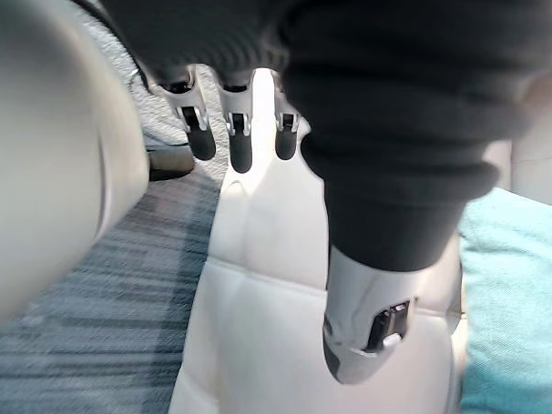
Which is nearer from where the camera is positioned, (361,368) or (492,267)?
(361,368)

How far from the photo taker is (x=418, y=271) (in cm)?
7.0

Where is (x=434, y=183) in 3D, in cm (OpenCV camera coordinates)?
(3.4, -0.5, 5.8)

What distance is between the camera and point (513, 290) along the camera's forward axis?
13.66 inches

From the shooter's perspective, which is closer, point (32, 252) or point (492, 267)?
point (32, 252)

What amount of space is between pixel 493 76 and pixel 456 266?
14.90 inches

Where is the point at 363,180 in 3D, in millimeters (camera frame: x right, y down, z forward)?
(20, -6, 61)

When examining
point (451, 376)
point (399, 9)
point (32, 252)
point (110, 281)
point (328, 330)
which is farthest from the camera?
point (110, 281)

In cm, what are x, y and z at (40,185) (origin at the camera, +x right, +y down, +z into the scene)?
(-13.3, -1.2, 16.2)

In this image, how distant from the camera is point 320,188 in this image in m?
0.380

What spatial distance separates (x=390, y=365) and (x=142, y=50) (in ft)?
1.138

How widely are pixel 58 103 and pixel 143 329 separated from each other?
0.478 meters

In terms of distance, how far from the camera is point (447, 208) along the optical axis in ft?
0.202

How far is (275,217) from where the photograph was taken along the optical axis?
16.54 inches

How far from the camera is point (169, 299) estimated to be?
557 mm

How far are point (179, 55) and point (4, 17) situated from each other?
13.9cm

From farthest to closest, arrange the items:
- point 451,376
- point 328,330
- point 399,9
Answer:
point 451,376
point 328,330
point 399,9

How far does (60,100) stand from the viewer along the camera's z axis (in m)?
0.174

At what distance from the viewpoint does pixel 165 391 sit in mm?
541

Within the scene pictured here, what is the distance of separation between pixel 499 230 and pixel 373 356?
402 mm

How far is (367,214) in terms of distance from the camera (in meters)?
0.065

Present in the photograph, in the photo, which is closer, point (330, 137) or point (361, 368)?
point (330, 137)

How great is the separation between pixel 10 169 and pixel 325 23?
0.565 feet
